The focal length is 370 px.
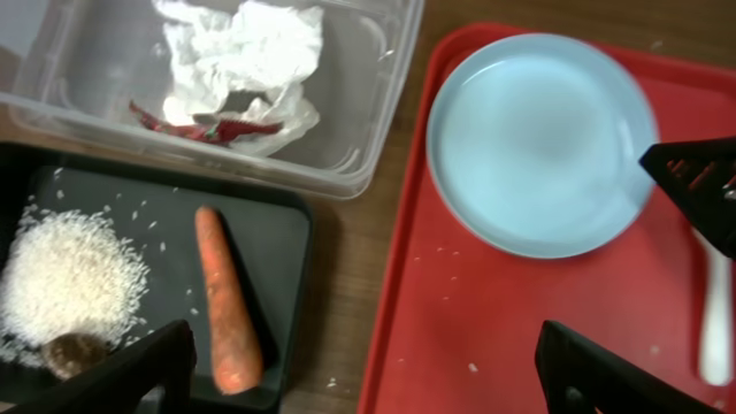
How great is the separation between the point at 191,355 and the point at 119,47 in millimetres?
345

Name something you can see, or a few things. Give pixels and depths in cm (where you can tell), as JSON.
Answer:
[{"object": "black tray", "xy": [288, 230], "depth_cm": 31.4}, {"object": "carrot", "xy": [224, 300], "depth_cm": 28.1}, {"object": "clear tub", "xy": [368, 127]}, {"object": "napkin", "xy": [240, 52], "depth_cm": 30.3}]

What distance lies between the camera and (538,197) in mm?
312

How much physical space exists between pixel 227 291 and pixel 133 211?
0.376 feet

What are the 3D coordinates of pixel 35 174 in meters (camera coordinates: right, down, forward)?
(-0.288, -0.029, 0.319)

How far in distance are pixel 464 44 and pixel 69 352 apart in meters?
0.40

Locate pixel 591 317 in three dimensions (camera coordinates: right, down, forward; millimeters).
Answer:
(183, 90, 303)

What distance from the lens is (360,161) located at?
0.32 m

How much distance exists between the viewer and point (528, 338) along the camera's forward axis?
30.2 cm

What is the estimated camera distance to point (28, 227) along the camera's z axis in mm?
314

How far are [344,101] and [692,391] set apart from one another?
14.54 inches

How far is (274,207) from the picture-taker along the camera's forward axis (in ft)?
1.04

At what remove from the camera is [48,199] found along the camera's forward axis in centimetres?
31.7

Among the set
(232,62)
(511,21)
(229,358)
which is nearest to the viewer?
(229,358)

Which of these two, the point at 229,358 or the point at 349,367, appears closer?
the point at 229,358

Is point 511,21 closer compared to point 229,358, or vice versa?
point 229,358

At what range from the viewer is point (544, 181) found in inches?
12.34

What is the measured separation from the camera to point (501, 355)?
300 millimetres
